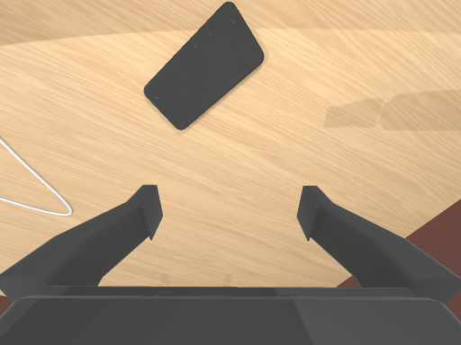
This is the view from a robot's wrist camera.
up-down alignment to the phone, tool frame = 2.8 inches up.
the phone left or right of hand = Left.
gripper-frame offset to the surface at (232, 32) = 0.1 inches to the right, 4.1 inches up, 6.3 inches forward.
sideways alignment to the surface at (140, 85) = 4.4 inches to the left.
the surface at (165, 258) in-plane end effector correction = 5.5 inches to the left, 11.4 inches down.
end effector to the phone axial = 6.4 inches.
